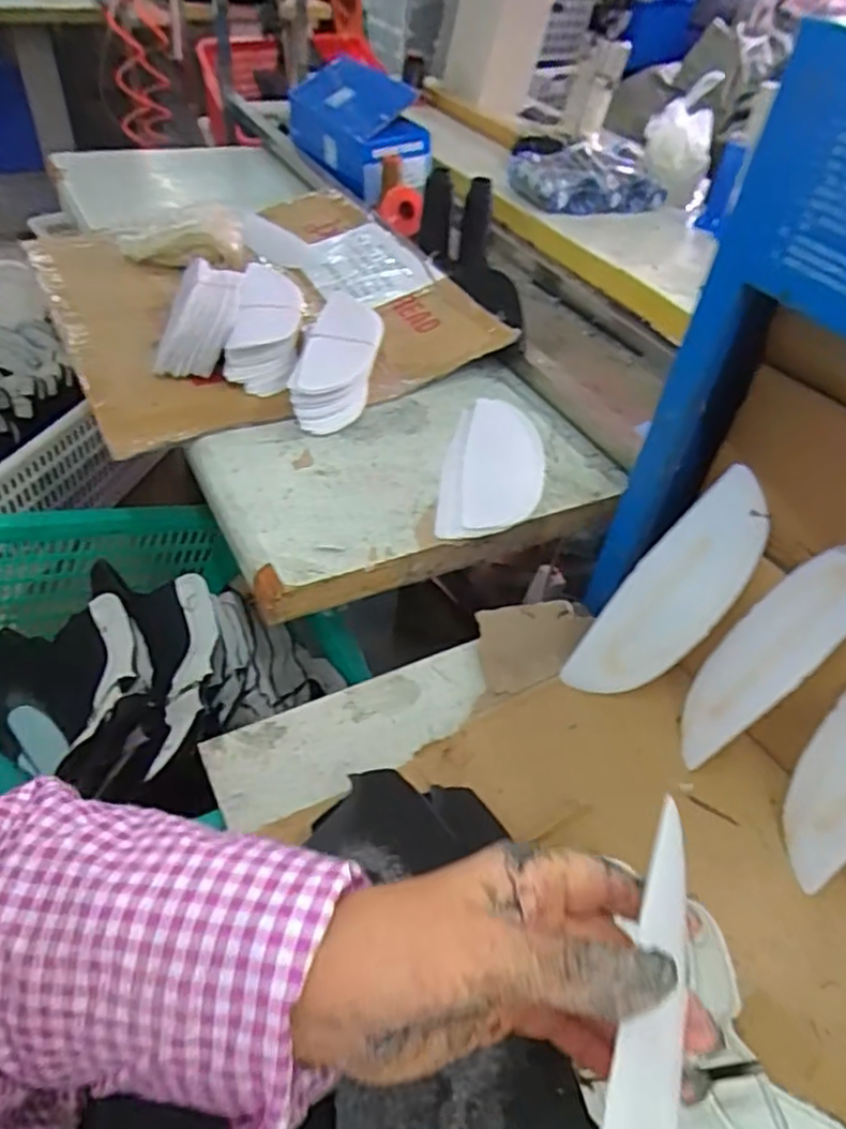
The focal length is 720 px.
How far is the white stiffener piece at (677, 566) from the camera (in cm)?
57.8
